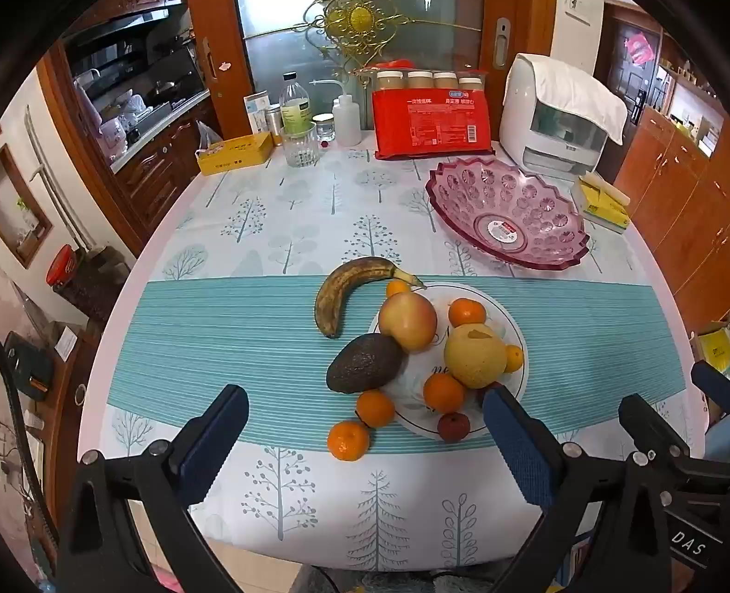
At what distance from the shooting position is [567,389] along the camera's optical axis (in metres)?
0.279

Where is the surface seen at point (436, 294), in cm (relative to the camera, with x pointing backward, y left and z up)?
(-36.6, -9.4, 0.2)

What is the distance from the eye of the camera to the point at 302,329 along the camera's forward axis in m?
0.342

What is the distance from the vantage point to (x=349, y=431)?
242 mm

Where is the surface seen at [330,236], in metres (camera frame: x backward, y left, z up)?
(-0.433, 0.053, 0.093)

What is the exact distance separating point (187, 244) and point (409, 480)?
0.514 m

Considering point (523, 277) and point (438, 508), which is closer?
point (438, 508)

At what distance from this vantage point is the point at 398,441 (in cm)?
26.4

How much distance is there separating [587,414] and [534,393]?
0.091 m

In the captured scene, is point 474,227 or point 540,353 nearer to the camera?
point 540,353

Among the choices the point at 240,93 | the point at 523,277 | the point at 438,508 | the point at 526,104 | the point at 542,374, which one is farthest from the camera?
the point at 240,93

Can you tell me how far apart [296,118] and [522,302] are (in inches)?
24.21

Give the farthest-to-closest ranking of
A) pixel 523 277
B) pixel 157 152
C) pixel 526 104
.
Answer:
1. pixel 157 152
2. pixel 526 104
3. pixel 523 277

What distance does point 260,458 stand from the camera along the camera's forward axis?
254 mm

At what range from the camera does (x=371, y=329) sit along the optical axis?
0.340 meters

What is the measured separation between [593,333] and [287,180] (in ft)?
2.034

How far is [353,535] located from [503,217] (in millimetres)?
520

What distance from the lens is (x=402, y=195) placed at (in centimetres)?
49.1

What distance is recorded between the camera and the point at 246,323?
1.148 feet

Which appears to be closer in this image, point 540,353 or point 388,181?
point 540,353

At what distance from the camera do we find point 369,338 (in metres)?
0.281

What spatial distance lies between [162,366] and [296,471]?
238mm

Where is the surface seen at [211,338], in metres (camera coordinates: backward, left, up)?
(-0.338, 0.206, -0.055)
